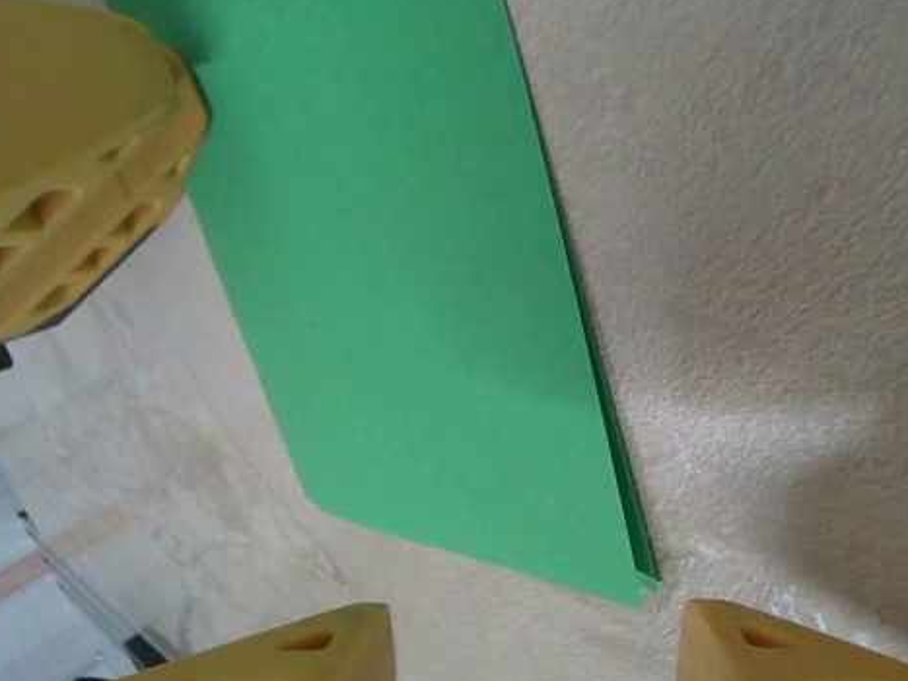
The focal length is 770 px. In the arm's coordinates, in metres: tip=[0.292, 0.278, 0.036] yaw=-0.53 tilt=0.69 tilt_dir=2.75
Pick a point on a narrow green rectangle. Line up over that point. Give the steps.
Narrow green rectangle: at (384, 228)
Going straight down, the gripper lands at: (654, 521)
Error right in the picture ≈ -0.051 m
Error up in the picture ≈ 0.032 m
Picture right, in the arm's axes = (cos(yaw), sin(yaw)) = (cos(-0.53), sin(-0.53)) = (0.863, -0.506)
Picture up, in the arm's axes = (-sin(yaw), cos(yaw)) = (0.506, 0.863)
Move = error right * picture right + error up * picture up = -0.051 * (0.863, -0.506) + 0.032 * (0.506, 0.863) = (-0.028, 0.053) m
Goal = tip + move = (0.292, 0.278) + (-0.028, 0.053) = (0.264, 0.331) m
Length of the move = sqrt((-0.028)^2 + 0.053^2) = 0.060 m
Already lined up (within 0.02 m)? 0.060 >= 0.02, so no
